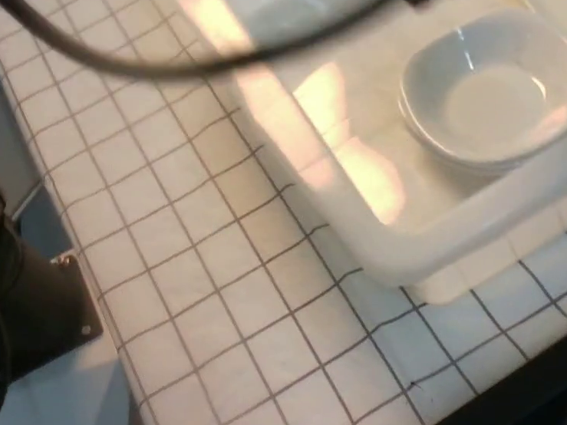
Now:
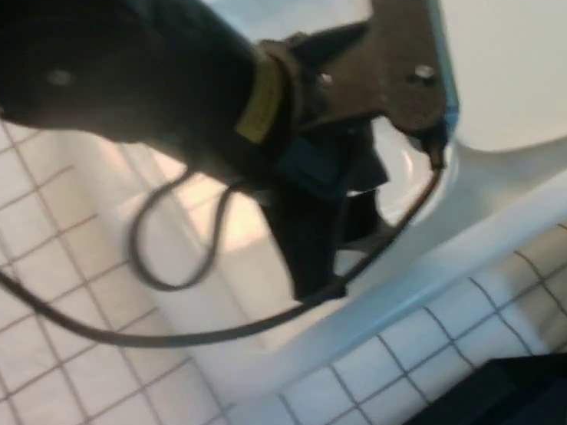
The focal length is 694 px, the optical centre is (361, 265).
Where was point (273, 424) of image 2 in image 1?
[418, 347]
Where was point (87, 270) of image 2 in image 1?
[238, 208]
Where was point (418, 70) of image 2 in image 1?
moved
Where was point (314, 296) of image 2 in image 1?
moved
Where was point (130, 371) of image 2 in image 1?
[280, 298]
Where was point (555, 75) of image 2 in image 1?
out of view
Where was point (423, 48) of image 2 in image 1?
moved
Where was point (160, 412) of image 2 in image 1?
[309, 335]
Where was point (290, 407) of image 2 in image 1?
[435, 331]
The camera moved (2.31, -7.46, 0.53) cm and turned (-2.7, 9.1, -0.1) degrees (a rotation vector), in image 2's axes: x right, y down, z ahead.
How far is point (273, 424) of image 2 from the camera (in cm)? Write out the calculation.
Match in image 1: (418, 347)
Lens distortion: small
With the camera's turn undone = (418, 347) rotated by (2.7, -9.1, 0.1) degrees = (307, 314)
Parallax in y = 314 - 424 = -110 px
Pixels from centre = 314 - 265 = 49 px
Depth = (focal length * move down - pixels from centre * move ahead) / parallax = (694 * (-7.46) - 49 * 0.53) / (-110) = (-5177.24 - 25.97) / (-110) = -5203.21 / (-110) = 47.3 cm
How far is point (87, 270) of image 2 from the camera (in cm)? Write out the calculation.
Match in image 1: (238, 208)
Lens distortion: small
With the camera's turn undone = (238, 208) rotated by (2.7, -9.1, 0.1) degrees = (119, 171)
Parallax in y = 171 - 270 = -99 px
Pixels from centre = 171 - 265 = -94 px
Depth = (focal length * move down - pixels from centre * move ahead) / parallax = (694 * (-7.46) - (-94) * 0.53) / (-99) = (-5177.24 - (-49.82)) / (-99) = -5127.42 / (-99) = 51.8 cm
